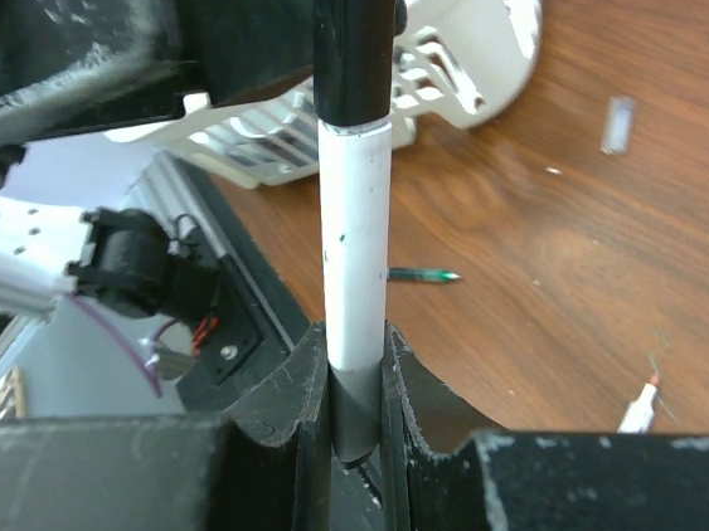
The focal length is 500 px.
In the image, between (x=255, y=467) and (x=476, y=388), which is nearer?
(x=255, y=467)

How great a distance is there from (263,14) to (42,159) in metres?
0.666

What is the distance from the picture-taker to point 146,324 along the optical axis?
1.960 feet

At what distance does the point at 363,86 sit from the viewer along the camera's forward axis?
75mm

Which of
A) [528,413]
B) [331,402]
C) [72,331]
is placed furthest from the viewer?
[72,331]

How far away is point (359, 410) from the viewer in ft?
0.368

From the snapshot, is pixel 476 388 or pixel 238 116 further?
pixel 238 116

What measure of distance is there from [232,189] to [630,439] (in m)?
0.598

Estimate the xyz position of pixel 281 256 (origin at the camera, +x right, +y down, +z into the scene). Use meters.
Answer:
(-0.074, -0.009, 0.508)

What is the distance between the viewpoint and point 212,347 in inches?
19.88

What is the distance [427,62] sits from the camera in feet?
1.090

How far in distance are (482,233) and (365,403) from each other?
0.295 meters

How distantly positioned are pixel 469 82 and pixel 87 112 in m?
0.317

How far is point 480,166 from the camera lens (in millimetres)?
408

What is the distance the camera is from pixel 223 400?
1.554 ft

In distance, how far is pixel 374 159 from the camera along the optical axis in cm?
8.3

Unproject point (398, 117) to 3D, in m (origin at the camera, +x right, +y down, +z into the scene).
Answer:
(0.036, -0.120, 0.403)

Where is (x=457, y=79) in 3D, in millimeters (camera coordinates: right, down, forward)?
(80, -144, 383)

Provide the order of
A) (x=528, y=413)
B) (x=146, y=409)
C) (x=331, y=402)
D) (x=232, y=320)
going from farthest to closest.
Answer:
(x=146, y=409)
(x=232, y=320)
(x=528, y=413)
(x=331, y=402)

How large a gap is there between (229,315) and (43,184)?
14.43 inches

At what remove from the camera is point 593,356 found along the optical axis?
0.309 metres

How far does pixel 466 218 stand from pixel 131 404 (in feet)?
1.405

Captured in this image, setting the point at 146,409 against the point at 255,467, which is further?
the point at 146,409
